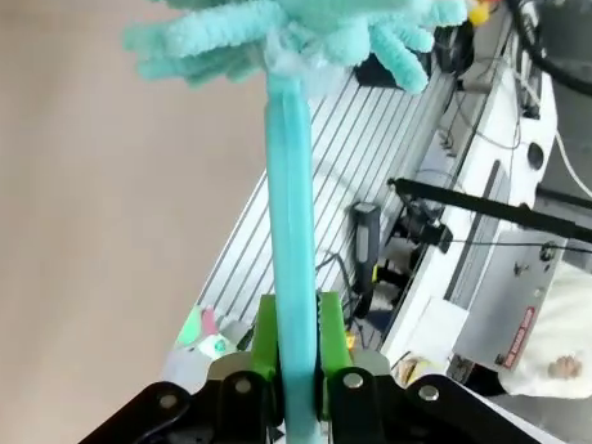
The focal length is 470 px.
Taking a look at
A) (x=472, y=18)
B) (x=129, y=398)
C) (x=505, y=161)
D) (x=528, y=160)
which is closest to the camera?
(x=129, y=398)

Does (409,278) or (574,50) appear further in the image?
(574,50)

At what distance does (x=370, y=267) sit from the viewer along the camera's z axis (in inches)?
33.65

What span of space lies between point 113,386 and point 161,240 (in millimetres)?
144

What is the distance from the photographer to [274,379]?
0.12 metres

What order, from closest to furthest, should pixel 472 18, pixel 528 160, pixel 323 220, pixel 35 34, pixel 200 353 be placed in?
pixel 35 34 → pixel 200 353 → pixel 323 220 → pixel 472 18 → pixel 528 160

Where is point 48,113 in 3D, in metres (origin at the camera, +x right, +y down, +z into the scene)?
(-0.168, -0.073, 0.281)

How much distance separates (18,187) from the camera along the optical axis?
280 mm

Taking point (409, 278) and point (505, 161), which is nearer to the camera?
point (409, 278)

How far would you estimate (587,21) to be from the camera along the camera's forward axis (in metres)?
2.83

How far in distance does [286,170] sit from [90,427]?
0.39m

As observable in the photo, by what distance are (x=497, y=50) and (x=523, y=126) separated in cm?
23.9

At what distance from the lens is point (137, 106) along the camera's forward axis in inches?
12.97

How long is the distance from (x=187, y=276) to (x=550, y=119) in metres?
1.36

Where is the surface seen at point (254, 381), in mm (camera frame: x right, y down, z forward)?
(-10, 38, 106)

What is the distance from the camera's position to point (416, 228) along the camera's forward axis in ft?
2.93

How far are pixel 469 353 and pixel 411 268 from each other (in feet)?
1.08

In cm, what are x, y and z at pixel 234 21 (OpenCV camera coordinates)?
(-1.2, -4.1, 8.9)

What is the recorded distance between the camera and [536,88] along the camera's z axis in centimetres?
104.2

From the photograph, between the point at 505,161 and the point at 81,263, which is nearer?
the point at 81,263

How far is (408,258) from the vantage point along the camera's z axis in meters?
0.92

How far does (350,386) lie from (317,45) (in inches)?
3.00

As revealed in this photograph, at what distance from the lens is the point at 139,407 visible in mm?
95
